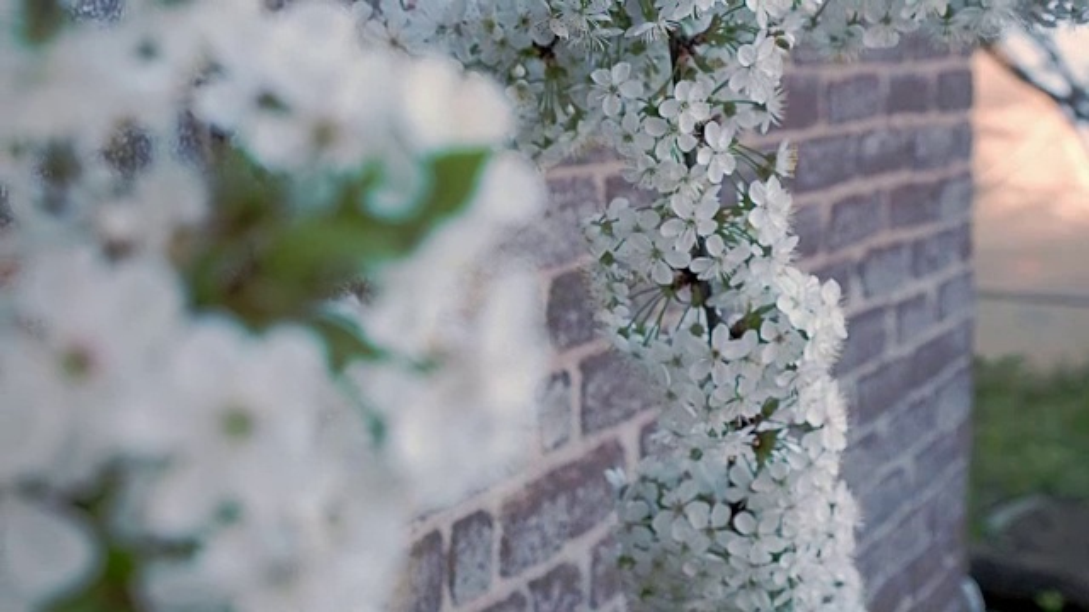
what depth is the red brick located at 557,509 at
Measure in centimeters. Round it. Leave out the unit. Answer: 157
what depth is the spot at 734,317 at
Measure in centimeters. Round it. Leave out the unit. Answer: 106
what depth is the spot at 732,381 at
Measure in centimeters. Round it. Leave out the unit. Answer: 105
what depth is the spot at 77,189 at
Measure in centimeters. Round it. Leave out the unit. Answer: 68
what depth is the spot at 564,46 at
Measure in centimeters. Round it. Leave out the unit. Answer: 110
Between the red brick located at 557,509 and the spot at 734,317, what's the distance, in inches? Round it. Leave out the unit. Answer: 21
